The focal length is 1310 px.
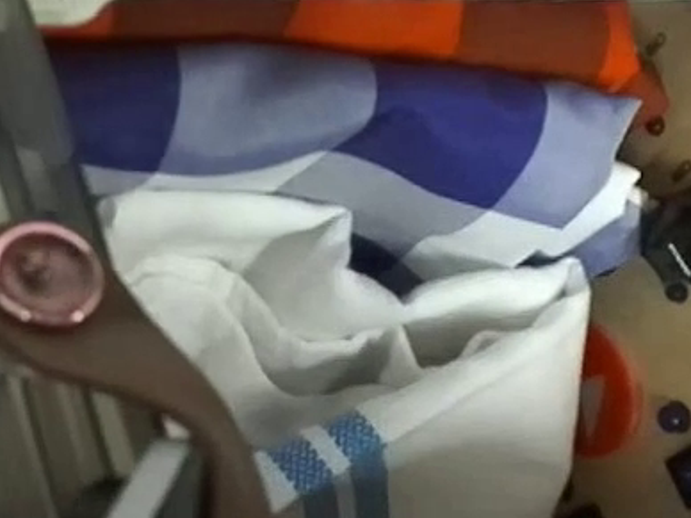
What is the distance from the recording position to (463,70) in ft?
0.946

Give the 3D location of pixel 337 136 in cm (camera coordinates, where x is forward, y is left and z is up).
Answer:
(28.2, 0.2, 2.6)

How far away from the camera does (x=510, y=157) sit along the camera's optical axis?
0.970ft

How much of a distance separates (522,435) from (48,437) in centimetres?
19.2

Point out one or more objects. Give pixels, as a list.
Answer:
- brown leather strap [237,509]

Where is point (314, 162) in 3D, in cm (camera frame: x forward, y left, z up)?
(29.2, 0.7, 2.1)

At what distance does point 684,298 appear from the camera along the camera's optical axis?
1.093 feet

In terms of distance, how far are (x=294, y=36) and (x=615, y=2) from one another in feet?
0.267

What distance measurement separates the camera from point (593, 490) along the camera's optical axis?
0.368 metres

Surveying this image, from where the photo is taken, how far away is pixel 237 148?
272 mm

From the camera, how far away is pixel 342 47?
0.911 feet

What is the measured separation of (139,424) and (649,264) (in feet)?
0.624

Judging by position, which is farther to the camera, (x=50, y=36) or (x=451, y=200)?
(x=451, y=200)

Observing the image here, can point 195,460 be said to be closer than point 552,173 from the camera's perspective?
Yes

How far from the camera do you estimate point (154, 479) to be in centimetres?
13.7

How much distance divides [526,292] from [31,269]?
0.183m

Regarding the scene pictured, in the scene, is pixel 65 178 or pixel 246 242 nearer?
pixel 65 178

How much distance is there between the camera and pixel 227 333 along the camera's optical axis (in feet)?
1.085
